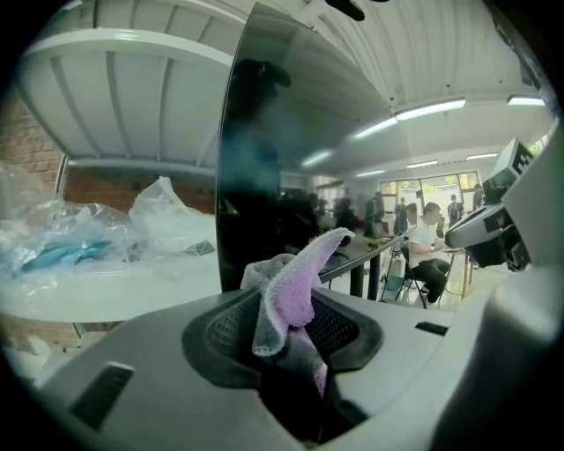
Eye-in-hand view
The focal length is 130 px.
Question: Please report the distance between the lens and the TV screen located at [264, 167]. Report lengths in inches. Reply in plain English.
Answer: I'd say 4.4 inches.

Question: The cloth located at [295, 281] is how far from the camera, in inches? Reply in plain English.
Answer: Looks like 3.2 inches.

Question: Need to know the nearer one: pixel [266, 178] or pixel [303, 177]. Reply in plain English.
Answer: Pixel [266, 178] is nearer the lens.

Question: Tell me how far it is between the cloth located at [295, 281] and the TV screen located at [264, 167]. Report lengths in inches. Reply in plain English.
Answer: It comes to 3.8 inches.

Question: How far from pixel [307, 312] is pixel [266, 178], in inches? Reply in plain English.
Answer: The distance is about 4.4 inches.

